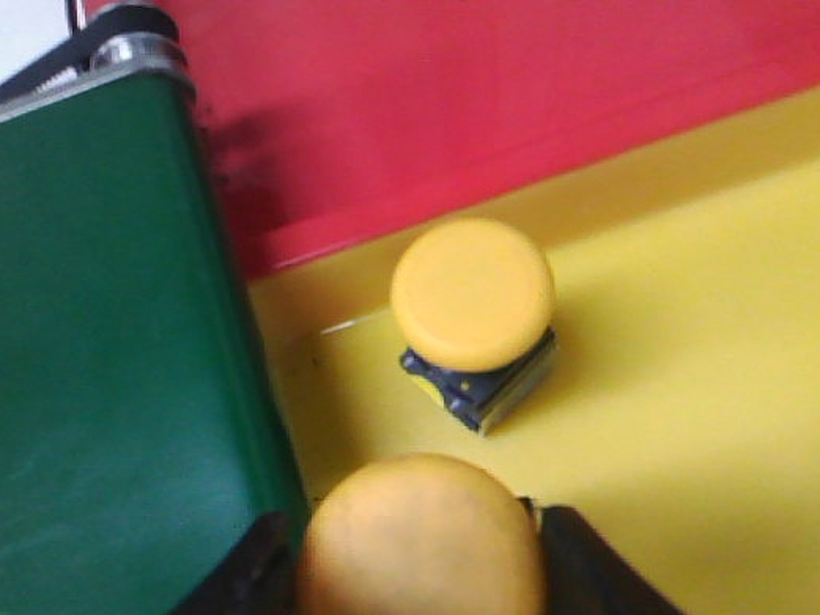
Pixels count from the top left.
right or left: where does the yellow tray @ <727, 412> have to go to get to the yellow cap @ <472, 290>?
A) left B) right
A
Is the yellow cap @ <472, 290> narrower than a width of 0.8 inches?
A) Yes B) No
B
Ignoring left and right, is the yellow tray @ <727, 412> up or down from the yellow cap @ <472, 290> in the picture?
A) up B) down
B
